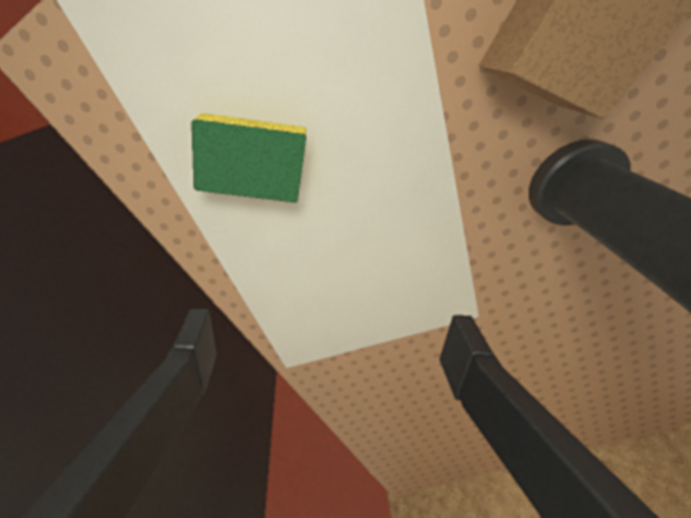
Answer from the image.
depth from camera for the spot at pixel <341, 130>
about 36.0 centimeters
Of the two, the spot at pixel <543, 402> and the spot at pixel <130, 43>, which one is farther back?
the spot at pixel <543, 402>
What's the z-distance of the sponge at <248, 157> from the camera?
about 32.8 centimeters
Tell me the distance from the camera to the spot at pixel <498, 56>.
about 31.6 centimeters
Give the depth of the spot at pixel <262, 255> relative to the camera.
about 42.9 centimeters
